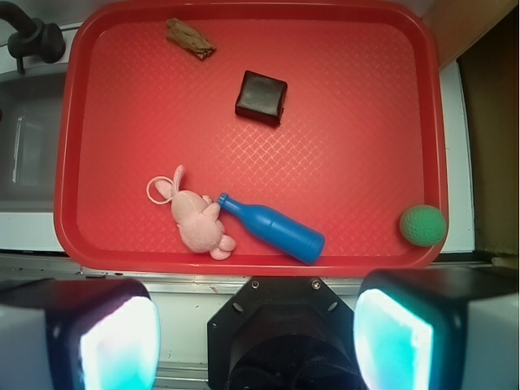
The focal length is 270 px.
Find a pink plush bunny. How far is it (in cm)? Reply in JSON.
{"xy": [196, 218], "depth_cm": 27.0}
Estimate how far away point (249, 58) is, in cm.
30.1
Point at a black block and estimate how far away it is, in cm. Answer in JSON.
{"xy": [262, 97], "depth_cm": 28.2}
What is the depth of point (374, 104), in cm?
29.3
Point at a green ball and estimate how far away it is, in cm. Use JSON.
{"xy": [423, 225], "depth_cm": 25.5}
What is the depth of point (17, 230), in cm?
31.3
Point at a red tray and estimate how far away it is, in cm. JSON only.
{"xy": [366, 145], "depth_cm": 29.1}
